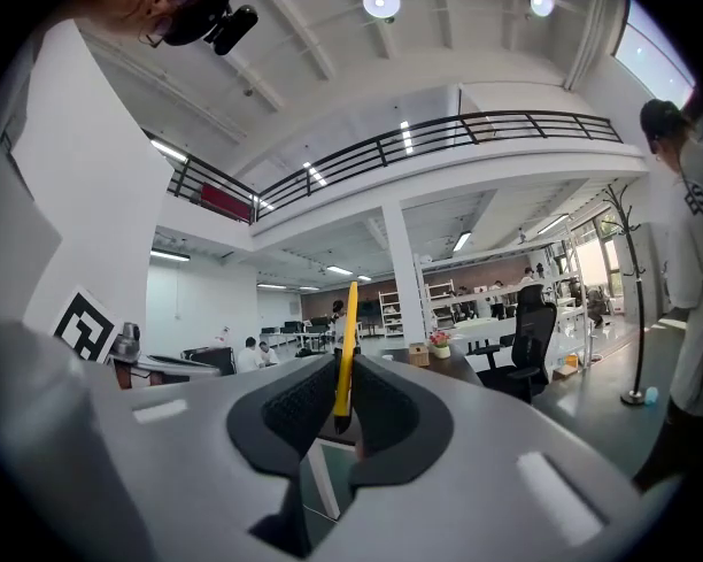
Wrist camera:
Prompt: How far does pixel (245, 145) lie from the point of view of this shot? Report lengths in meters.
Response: 3.268 meters

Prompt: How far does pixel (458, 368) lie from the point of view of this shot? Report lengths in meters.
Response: 0.862 meters

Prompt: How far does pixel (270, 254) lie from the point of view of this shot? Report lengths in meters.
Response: 3.092 meters

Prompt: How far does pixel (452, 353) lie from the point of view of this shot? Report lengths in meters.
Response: 1.123 meters

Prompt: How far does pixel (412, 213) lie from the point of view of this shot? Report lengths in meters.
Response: 2.519 meters

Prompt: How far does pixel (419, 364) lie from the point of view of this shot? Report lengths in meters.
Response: 1.024 meters

